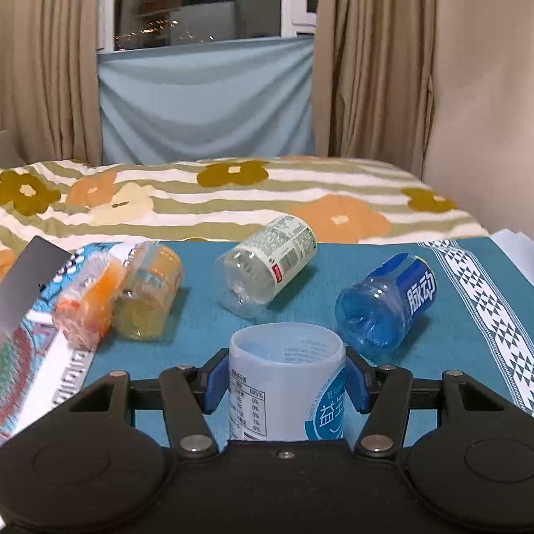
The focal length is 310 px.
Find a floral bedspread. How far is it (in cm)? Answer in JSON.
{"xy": [211, 193], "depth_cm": 93.6}
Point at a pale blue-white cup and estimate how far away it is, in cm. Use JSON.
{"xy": [287, 378], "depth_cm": 11.2}
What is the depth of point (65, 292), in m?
0.226
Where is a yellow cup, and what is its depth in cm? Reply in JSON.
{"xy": [149, 296], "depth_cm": 24.2}
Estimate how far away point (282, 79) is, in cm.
125.8
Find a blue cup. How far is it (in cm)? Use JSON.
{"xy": [387, 304], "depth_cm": 22.1}
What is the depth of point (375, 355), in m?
0.254
